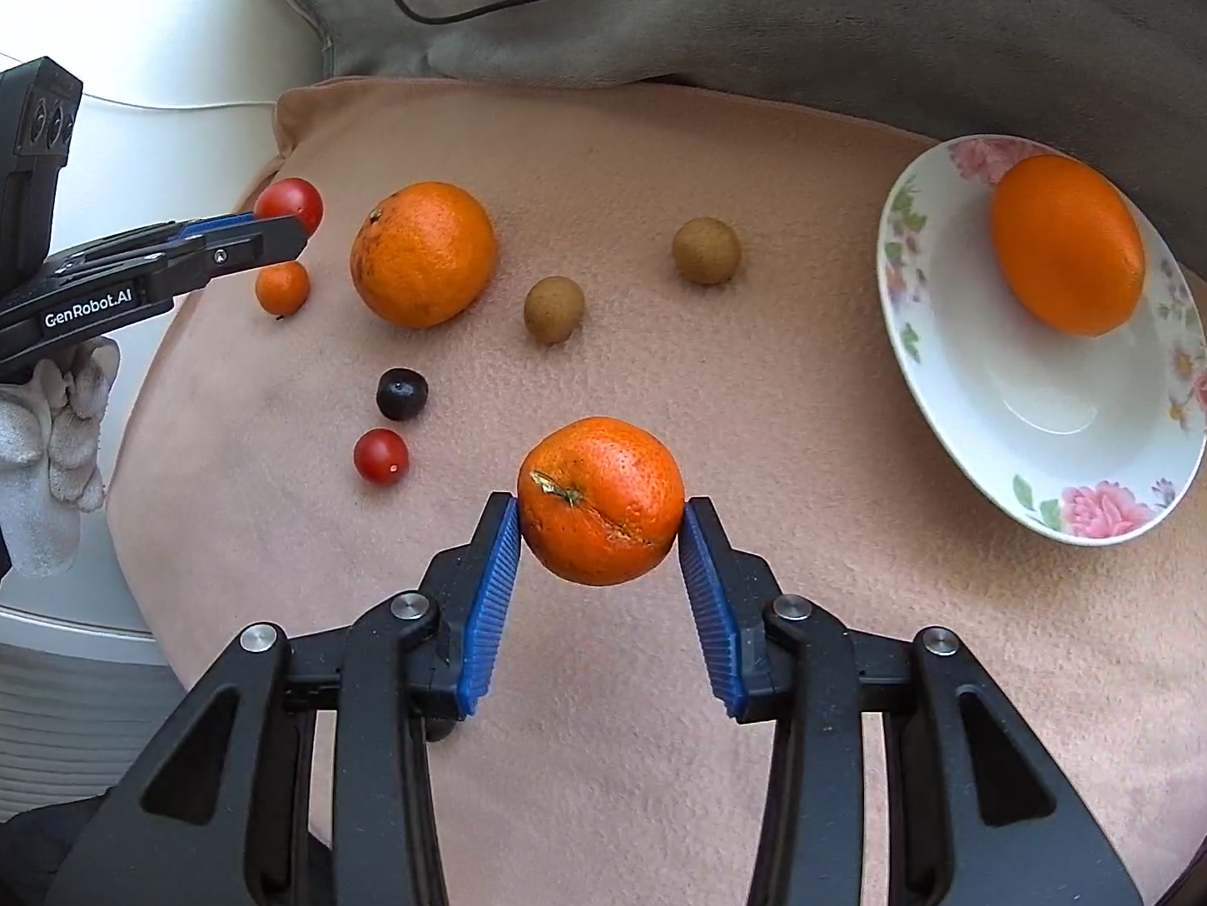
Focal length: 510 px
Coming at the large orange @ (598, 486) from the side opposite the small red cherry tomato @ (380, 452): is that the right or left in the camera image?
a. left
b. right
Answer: b
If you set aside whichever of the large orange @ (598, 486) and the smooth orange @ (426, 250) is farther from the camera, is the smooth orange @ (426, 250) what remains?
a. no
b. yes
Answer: a
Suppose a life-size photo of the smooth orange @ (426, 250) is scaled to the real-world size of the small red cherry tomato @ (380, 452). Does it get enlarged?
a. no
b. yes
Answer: a
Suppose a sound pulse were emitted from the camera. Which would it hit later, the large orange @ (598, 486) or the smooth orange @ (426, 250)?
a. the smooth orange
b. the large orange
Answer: a
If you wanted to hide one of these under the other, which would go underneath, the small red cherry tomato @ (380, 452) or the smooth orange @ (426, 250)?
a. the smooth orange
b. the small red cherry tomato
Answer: b
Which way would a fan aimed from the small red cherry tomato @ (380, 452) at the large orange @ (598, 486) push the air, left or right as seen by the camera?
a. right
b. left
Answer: a
